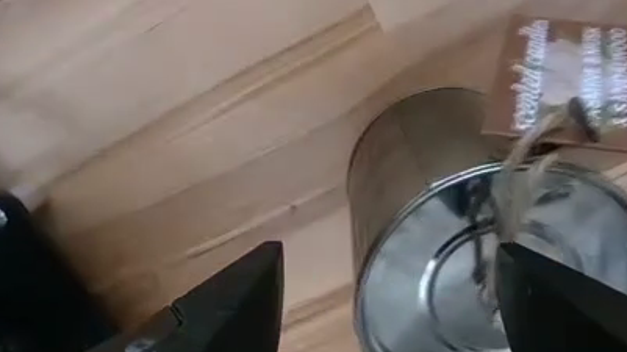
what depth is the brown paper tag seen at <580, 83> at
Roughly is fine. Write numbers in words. Twelve centimetres.
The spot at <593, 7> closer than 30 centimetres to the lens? Yes.
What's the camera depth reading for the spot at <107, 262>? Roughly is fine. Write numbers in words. Twenty-three centimetres.
